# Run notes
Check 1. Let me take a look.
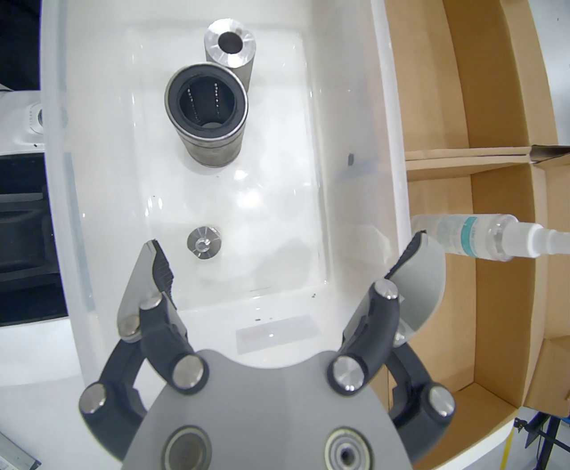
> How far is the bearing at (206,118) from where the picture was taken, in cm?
18.4 centimeters
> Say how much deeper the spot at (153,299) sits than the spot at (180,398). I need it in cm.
3.1 centimeters
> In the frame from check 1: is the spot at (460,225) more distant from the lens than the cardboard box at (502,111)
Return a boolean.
False
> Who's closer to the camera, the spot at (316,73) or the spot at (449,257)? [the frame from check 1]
The spot at (316,73)
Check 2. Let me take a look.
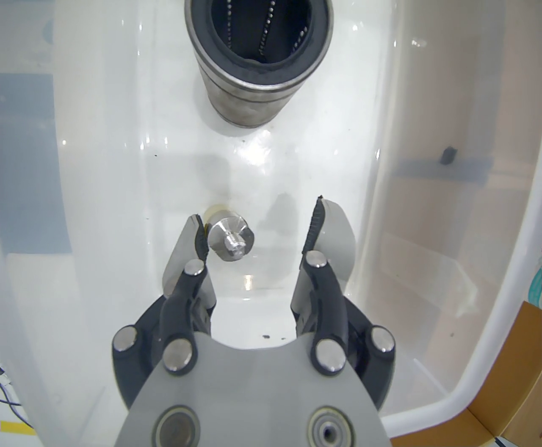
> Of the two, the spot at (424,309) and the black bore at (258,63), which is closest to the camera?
The black bore at (258,63)
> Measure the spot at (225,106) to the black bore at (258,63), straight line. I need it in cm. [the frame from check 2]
3.5 centimeters
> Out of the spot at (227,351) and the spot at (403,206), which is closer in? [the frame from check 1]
The spot at (403,206)
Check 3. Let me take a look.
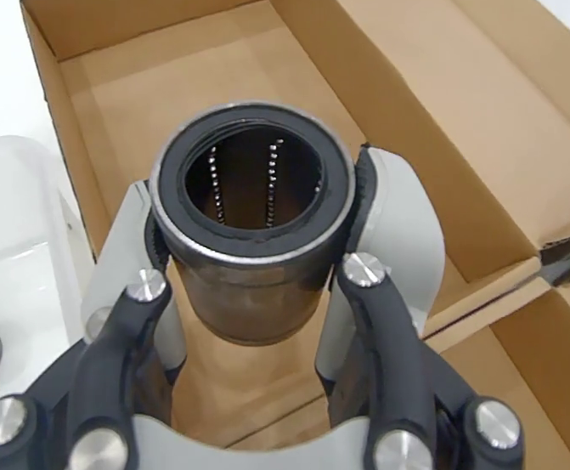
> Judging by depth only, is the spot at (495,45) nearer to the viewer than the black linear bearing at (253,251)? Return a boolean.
False
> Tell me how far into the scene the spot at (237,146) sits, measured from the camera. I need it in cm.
11.8 centimeters
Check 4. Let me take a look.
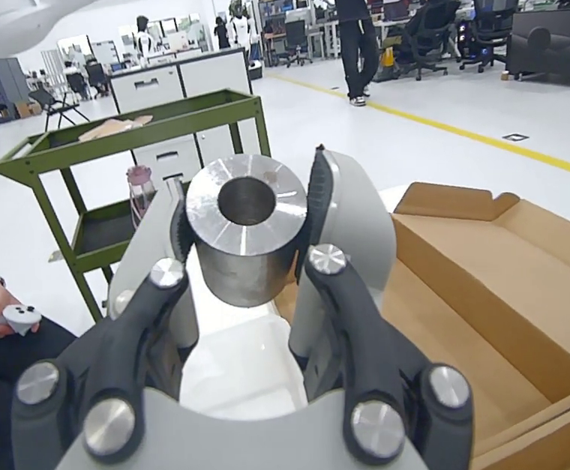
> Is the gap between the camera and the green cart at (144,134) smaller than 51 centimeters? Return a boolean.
False
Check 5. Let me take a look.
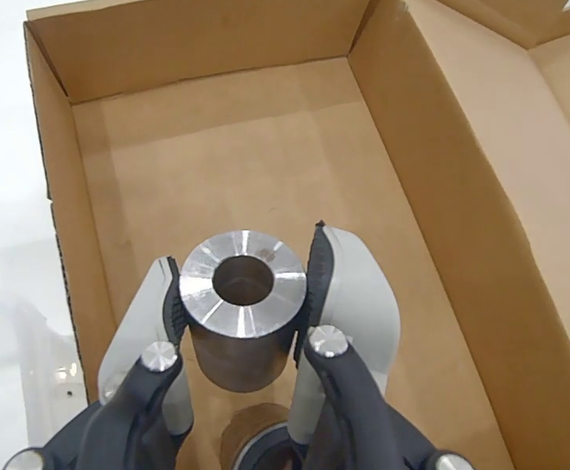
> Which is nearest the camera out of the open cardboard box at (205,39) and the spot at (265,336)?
The spot at (265,336)
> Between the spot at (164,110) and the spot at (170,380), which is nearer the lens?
The spot at (170,380)
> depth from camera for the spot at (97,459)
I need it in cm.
6.1 centimeters
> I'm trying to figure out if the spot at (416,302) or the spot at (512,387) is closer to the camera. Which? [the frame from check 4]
The spot at (512,387)
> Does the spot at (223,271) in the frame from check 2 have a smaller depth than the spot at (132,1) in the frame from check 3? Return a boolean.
True
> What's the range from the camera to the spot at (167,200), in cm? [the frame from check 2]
14.1 centimeters
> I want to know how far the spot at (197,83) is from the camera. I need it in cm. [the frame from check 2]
12.6 centimeters
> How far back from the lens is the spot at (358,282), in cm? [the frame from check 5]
10.2 centimeters
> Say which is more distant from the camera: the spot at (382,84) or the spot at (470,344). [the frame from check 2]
The spot at (382,84)
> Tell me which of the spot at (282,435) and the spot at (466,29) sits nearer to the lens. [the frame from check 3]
The spot at (282,435)
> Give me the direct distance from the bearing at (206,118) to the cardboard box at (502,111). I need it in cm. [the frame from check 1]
33.1 centimeters
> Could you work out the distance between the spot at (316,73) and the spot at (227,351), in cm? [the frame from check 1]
29.4 centimeters
